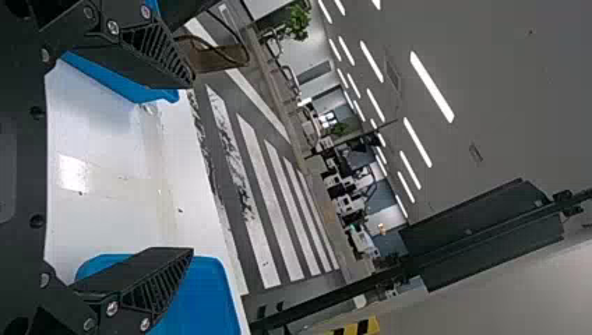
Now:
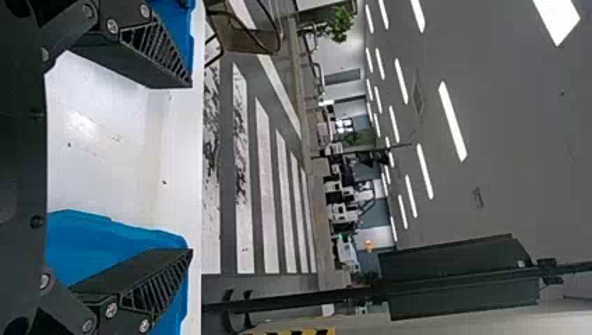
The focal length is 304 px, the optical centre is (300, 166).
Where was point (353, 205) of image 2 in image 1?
[357, 194]
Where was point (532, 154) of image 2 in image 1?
[517, 97]
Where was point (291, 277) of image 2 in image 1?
[316, 279]
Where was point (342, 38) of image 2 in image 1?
[304, 35]
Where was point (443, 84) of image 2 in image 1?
[413, 54]
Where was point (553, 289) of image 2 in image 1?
[575, 220]
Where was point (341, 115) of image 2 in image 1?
[322, 109]
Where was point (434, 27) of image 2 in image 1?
[389, 1]
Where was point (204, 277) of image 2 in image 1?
hidden
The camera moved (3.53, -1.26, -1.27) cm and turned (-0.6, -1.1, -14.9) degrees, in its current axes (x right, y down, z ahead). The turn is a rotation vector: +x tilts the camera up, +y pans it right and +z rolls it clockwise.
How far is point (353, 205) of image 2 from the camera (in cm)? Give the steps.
In image 1: (357, 194)
Lens distortion: small
With the camera's turn undone = (357, 194) rotated by (0.6, 1.1, 14.9) degrees = (354, 205)
Shift in x = 354 - 353 = 1 px, too small to triangulate
Depth by eye ≈ 790.3 cm
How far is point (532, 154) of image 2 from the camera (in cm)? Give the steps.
In image 1: (517, 97)
Lens distortion: small
With the camera's turn undone = (517, 97) rotated by (0.6, 1.1, 14.9) degrees = (537, 153)
Shift in x = 537 - 532 = 5 px, too small to triangulate
Depth by eye ≈ 275.5 cm
